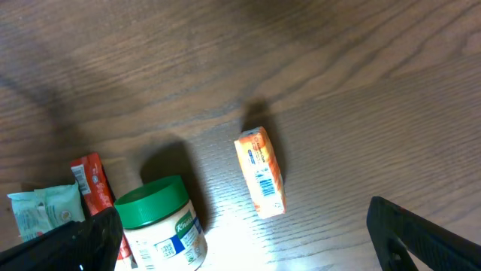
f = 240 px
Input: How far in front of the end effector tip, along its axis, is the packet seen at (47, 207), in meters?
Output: 0.131
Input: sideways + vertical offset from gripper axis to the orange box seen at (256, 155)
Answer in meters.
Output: 0.015 to the right, then 0.030 down
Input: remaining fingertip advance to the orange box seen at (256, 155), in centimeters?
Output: 10.8
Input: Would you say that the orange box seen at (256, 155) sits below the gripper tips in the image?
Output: no
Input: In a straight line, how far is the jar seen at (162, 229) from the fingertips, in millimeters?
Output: 139
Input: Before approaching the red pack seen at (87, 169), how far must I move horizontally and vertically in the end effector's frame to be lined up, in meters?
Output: 0.167 to the left, then 0.075 down
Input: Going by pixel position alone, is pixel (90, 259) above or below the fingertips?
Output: below
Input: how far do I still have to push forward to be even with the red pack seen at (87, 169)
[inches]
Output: 6.0
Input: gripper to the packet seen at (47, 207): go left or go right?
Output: left
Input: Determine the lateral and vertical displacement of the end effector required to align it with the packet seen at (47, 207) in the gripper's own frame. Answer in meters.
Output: 0.207 to the left, then 0.109 down
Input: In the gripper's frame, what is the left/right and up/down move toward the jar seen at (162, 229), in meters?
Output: 0.065 to the left, then 0.090 down
